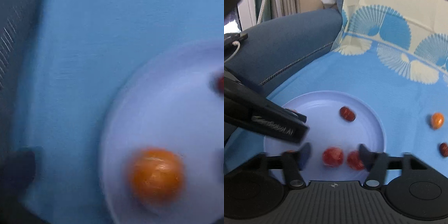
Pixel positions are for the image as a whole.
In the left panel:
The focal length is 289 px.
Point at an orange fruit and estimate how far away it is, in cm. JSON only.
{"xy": [157, 175], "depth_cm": 18.5}
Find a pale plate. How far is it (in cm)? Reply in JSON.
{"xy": [179, 71], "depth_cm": 24.1}
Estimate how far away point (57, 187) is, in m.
0.20
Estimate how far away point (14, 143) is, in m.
0.22
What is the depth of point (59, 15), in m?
0.30
